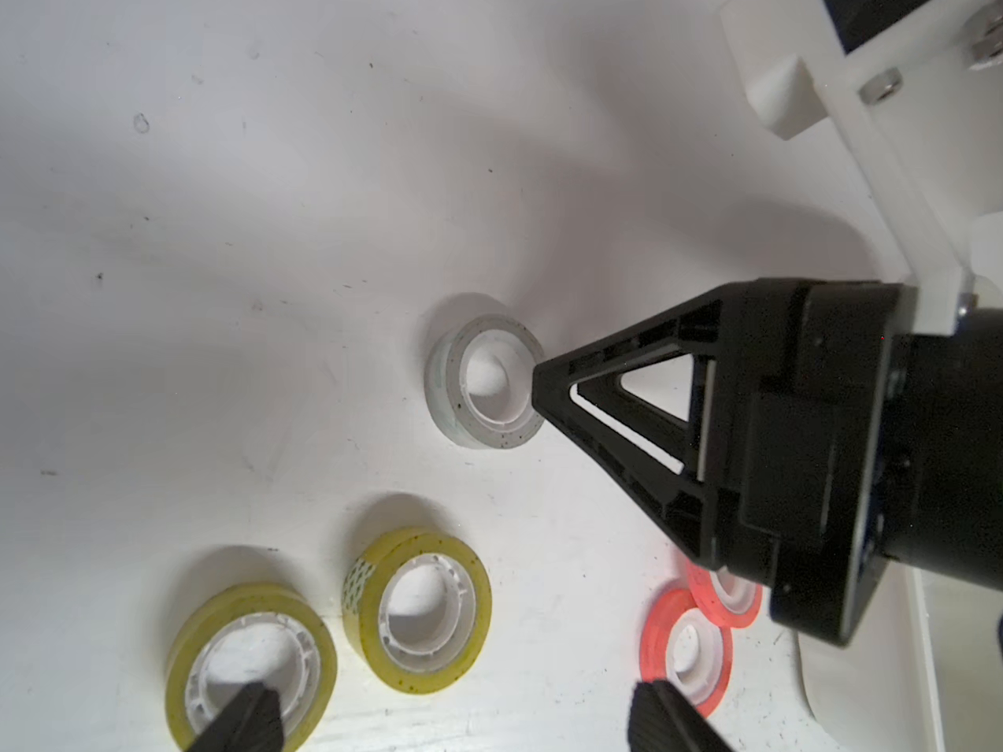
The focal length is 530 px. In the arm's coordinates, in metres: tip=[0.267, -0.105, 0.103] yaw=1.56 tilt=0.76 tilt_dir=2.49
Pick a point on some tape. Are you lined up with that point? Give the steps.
Tape: pixel (256, 636)
Where the gripper would land if lowered straight down: (323, 597)
Gap right in the picture ~ -0.021 m
Gap up in the picture ~ -0.008 m
Picture right, in the arm's axes = (cos(yaw), sin(yaw)) = (cos(1.56), sin(1.56)) = (0.011, 1.000)
Picture up, in the arm's axes = (-sin(yaw), cos(yaw)) = (-1.000, 0.011)
Move = gap right * picture right + gap up * picture up = -0.021 * (0.011, 1.000) + (-0.008) * (-1.000, 0.011) = (0.008, -0.021) m
Target = tip + move = (0.267, -0.105) + (0.008, -0.021) = (0.275, -0.126) m
Length of the move = sqrt(0.008**2 + (-0.021)**2) = 0.022 m
Lined up (within 0.02 m)? 0.022 >= 0.02, so no
